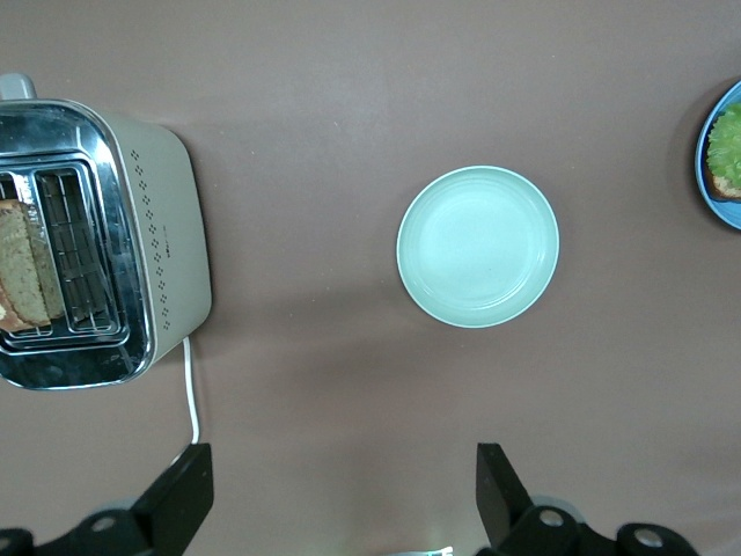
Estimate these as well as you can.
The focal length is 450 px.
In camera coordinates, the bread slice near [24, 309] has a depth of 36 centimeters.
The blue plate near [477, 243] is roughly 20 centimeters across.
